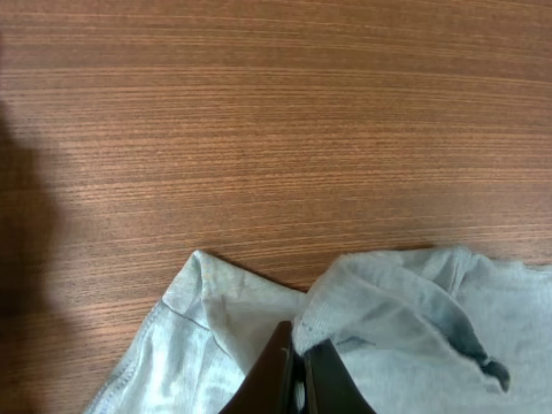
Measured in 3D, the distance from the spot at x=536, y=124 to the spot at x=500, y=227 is 0.085 meters.
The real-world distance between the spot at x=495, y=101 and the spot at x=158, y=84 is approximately 0.234 meters.
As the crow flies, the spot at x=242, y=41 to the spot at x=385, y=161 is 0.123 meters.
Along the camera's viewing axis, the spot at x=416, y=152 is 0.248 meters out.
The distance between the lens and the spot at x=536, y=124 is 0.261 meters.
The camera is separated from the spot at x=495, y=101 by 0.260 meters.
